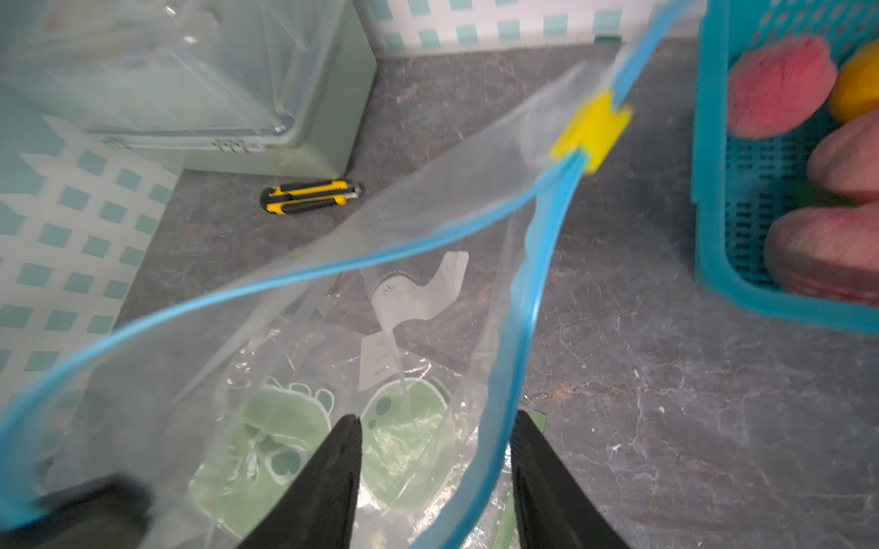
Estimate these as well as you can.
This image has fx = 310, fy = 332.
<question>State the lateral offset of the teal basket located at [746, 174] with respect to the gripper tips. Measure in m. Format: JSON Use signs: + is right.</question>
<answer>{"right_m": 0.285}</answer>
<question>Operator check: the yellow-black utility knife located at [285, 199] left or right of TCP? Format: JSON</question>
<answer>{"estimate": "left"}</answer>
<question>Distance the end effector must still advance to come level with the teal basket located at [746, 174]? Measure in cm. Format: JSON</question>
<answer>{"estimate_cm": 22.6}</answer>
